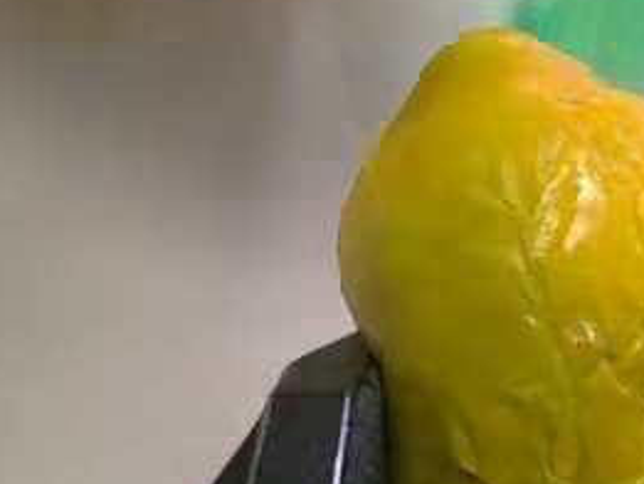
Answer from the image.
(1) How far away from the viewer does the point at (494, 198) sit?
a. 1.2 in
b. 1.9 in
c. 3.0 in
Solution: c
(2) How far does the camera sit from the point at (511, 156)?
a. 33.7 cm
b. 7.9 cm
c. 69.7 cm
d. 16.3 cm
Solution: b
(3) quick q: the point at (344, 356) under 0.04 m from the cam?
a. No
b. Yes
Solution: a
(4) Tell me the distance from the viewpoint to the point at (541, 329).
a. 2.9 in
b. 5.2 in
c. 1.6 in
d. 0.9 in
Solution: a
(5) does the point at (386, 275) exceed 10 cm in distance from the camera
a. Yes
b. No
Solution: b
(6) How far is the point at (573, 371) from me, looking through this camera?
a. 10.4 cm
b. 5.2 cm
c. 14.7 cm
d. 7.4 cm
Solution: d
